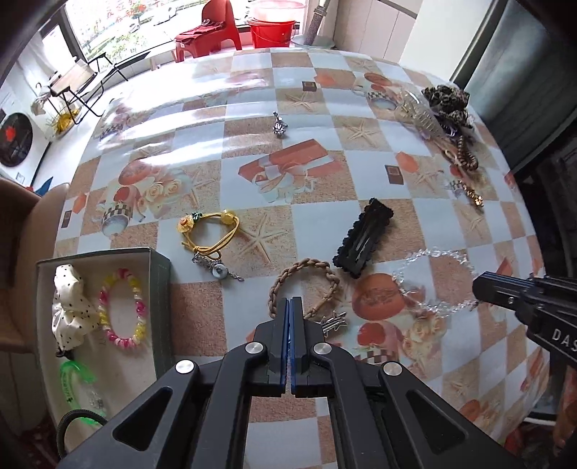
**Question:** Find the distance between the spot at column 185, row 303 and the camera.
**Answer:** 17.5 centimeters.

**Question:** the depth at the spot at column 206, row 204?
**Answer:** 20.3 centimeters.

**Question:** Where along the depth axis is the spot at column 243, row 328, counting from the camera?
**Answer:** 17.2 centimeters.

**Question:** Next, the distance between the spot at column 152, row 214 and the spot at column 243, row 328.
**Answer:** 14.9 centimeters.

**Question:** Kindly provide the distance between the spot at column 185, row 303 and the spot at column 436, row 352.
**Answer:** 24.4 centimeters.

